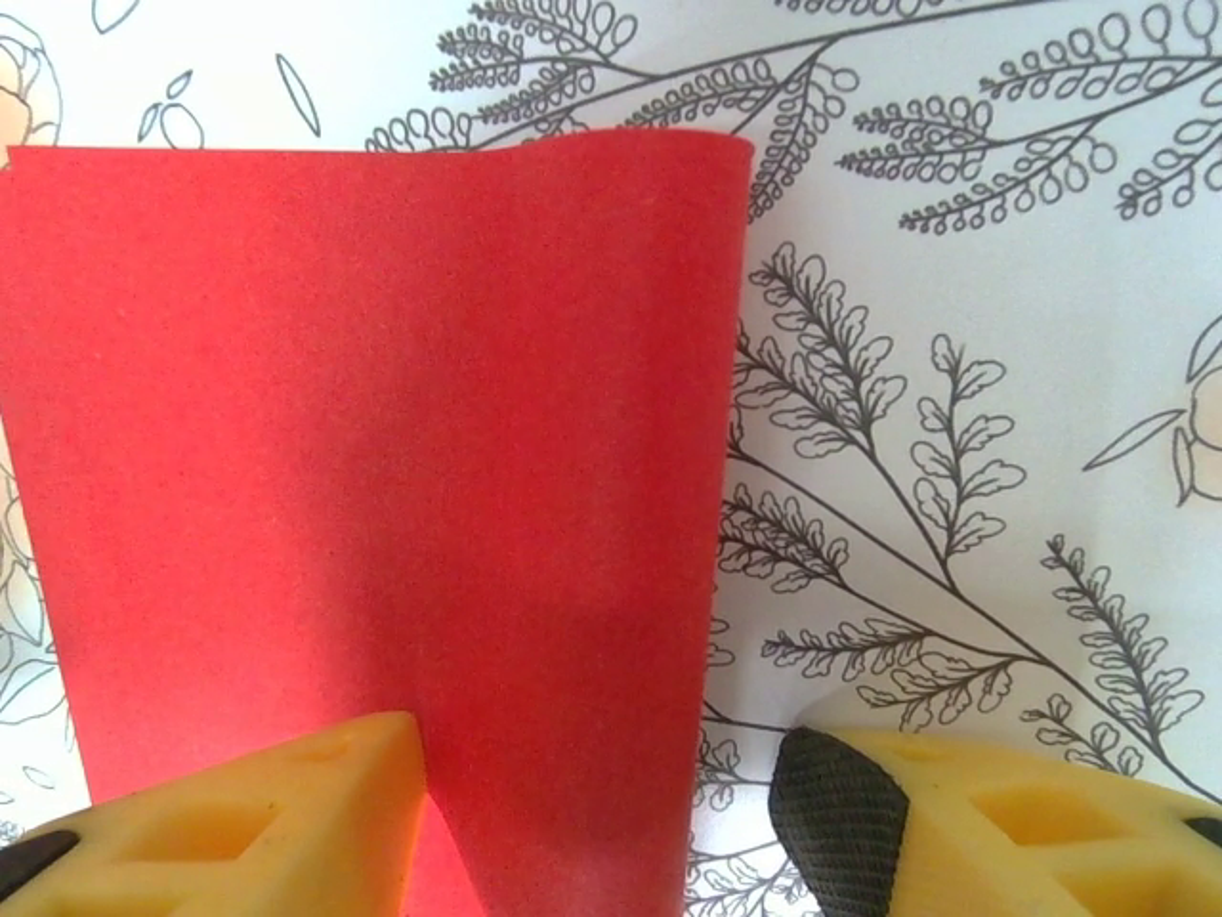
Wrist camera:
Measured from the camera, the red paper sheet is 8 cm away.
